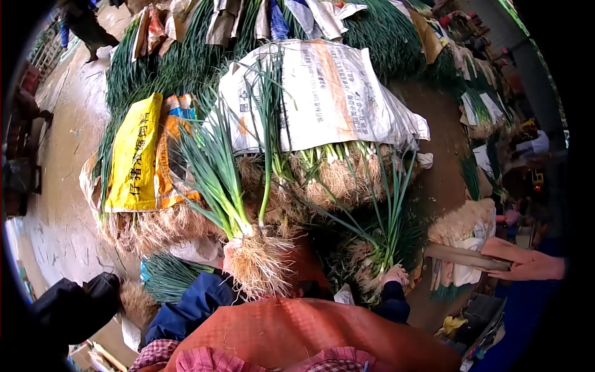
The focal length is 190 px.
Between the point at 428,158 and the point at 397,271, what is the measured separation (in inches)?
48.21

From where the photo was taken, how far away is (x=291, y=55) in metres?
0.654

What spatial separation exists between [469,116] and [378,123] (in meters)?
2.546

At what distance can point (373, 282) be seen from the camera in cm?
56.0

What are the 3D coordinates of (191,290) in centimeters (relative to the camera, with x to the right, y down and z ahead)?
(-21.2, 24.1, 30.3)

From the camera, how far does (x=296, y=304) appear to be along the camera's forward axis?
0.749ft

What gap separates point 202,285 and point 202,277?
2.0 cm

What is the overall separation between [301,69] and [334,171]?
0.399m

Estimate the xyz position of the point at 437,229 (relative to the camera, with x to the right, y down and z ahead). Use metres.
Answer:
(1.389, 0.525, 1.380)

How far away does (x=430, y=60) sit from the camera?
1.387 meters

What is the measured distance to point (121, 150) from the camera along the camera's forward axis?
56.7 centimetres

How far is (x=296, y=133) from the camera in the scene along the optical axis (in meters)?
0.591

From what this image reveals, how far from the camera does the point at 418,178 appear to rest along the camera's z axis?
1470 millimetres

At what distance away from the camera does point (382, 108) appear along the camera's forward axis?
2.017 ft

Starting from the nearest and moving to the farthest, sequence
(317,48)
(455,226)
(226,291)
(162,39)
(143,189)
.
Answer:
(226,291), (143,189), (317,48), (162,39), (455,226)

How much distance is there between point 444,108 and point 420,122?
5.448ft

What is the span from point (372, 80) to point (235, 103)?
545mm

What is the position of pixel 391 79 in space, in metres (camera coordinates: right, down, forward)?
(0.998, -0.970, 1.559)

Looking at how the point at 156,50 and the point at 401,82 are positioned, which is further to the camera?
the point at 401,82

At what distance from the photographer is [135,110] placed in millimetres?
602

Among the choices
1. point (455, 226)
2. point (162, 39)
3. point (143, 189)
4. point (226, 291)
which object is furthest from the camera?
point (455, 226)

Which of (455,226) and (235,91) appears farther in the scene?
(455,226)

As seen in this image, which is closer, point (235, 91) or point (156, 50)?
point (235, 91)
